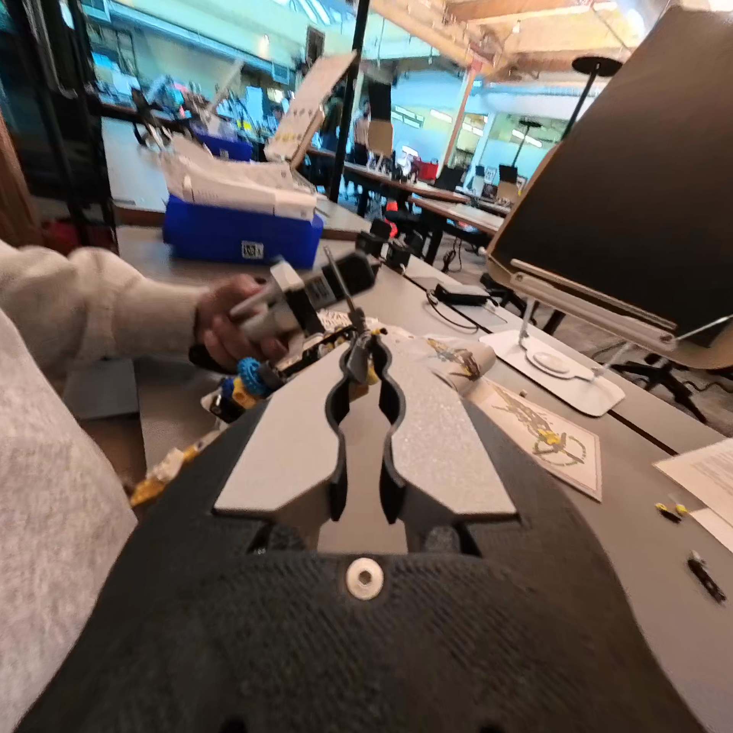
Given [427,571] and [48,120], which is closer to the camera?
[427,571]

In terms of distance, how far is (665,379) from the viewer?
6.493 ft

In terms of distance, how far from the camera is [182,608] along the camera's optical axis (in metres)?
0.046

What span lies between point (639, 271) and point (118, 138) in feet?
6.525

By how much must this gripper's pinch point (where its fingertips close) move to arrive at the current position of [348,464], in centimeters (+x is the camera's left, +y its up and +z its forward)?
(1.7, -10.9, 14.2)

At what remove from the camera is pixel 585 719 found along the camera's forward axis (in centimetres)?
3.7

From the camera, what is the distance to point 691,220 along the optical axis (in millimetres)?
375

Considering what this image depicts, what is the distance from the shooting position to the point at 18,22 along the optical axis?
0.538m

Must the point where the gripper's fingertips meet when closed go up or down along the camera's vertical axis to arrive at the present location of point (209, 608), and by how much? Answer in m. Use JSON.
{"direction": "down", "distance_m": 0.051}

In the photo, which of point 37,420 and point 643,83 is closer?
point 37,420

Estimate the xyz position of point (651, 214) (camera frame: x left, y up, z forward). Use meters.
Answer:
(-0.366, 0.196, 0.396)

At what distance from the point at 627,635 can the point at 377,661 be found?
0.039m

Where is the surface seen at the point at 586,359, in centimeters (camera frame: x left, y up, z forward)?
(-44.9, 1.4, 62.9)

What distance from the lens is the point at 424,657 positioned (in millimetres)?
42

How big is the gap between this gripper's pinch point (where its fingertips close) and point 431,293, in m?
0.628

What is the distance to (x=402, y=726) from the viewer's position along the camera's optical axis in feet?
0.121

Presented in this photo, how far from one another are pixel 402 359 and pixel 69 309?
329 mm

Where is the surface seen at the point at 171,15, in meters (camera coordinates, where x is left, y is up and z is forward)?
(2.865, 5.167, 4.522)

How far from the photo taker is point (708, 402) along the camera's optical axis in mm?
2270

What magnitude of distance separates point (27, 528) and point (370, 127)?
129.42 inches

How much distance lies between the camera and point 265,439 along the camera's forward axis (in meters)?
0.080

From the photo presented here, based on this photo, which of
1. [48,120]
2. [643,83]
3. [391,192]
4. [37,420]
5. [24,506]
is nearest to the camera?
[24,506]

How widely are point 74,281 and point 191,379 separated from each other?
132mm

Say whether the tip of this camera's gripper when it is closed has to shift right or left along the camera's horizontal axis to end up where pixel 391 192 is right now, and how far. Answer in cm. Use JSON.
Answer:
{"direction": "right", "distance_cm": 20.9}

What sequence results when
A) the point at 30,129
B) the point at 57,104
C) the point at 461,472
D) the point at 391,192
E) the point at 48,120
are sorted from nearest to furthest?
1. the point at 461,472
2. the point at 48,120
3. the point at 57,104
4. the point at 30,129
5. the point at 391,192

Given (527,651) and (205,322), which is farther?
(205,322)

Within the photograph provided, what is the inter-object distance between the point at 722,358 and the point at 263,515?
52.5 cm
